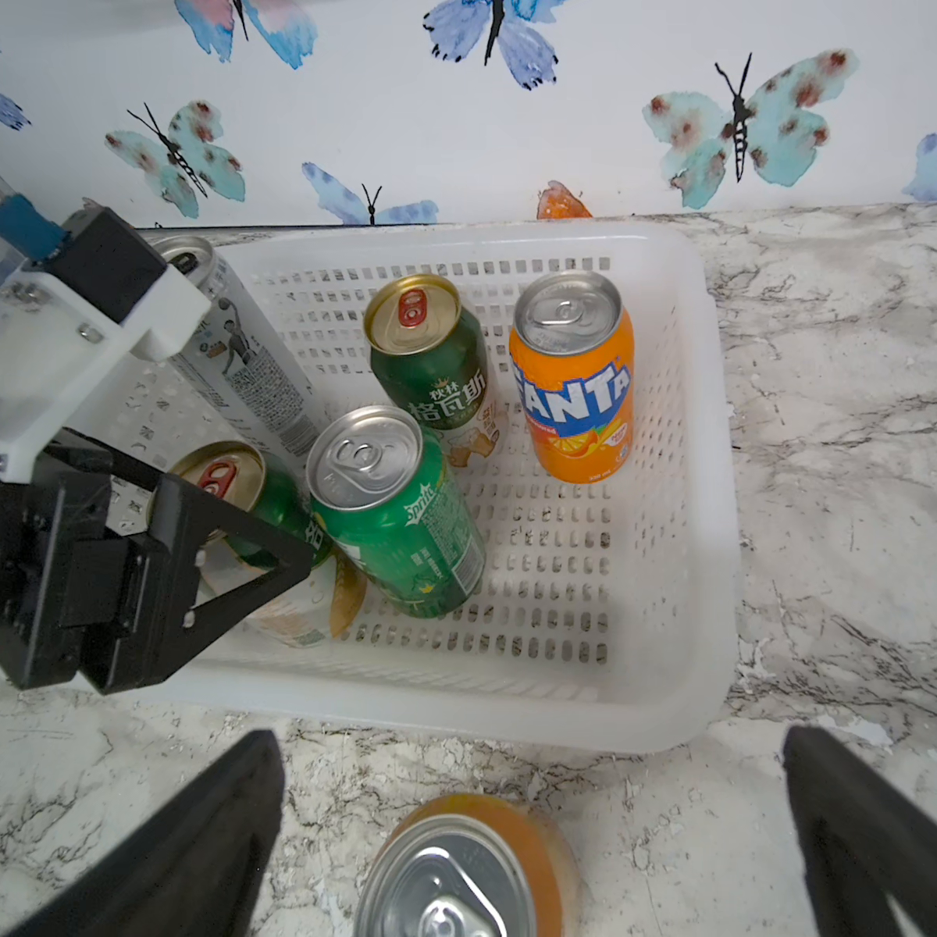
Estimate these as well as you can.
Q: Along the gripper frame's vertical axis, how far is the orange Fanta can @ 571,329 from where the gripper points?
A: Move 30 mm up.
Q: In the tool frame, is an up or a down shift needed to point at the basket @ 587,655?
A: For pointing at the basket @ 587,655, the required vertical shift in the gripper frame is down.
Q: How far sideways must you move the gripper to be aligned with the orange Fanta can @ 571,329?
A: Roughly 22 mm to the right.
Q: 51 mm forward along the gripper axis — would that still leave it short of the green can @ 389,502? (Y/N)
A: Y
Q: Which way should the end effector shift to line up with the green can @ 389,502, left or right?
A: That's left.
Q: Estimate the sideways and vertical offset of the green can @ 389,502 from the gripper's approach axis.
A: It's 56 mm to the left and 22 mm down in the gripper's frame.
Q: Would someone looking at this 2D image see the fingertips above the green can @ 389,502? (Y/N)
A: N.
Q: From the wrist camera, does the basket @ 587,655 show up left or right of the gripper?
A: Right, as far as I can tell.
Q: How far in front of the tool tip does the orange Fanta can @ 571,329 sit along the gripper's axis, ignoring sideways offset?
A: Approx. 189 mm.
